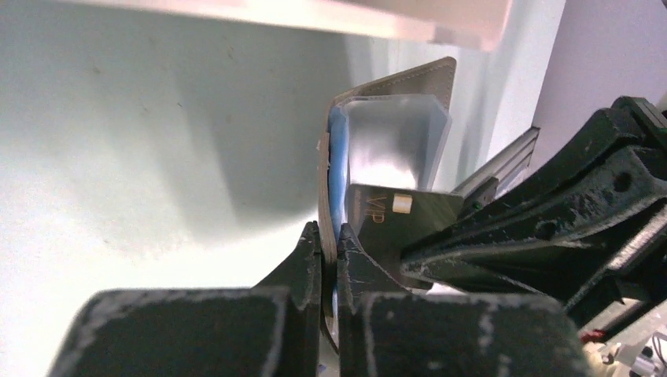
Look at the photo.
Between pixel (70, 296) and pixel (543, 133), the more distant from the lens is pixel (543, 133).
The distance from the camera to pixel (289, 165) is 19.3 centimeters.
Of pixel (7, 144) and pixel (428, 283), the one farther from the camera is pixel (428, 283).
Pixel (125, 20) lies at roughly 11.4 centimeters from the camera.
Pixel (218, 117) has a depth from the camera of 15.1 centimeters.
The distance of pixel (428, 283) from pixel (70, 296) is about 17.1 centimeters.
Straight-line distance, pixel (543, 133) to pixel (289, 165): 61.5 centimeters.
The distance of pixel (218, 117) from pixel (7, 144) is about 7.1 centimeters.
